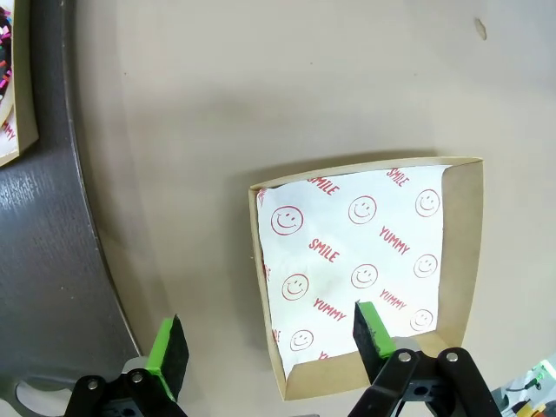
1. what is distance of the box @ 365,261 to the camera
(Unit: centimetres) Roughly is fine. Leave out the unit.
19
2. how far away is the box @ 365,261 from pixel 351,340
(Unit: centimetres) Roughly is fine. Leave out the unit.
6
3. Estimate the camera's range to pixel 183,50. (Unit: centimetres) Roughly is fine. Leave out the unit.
15
